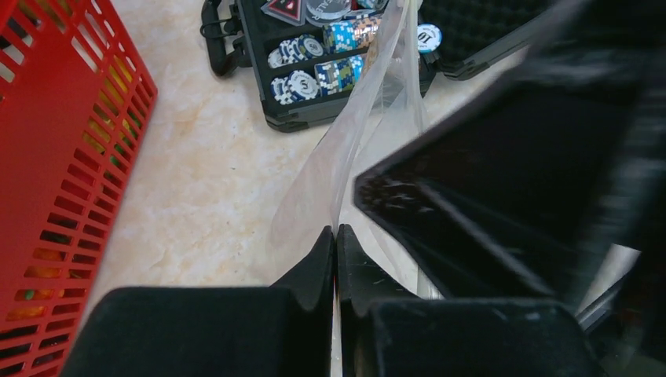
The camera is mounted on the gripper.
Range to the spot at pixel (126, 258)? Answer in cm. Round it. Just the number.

38

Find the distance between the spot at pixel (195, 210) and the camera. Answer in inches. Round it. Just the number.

16

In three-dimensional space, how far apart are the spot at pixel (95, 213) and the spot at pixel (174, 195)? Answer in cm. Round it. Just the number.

8

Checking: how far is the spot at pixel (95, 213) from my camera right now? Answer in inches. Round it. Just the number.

14

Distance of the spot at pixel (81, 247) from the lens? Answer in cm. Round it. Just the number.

33

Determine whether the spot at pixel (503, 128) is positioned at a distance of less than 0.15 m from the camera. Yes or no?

yes

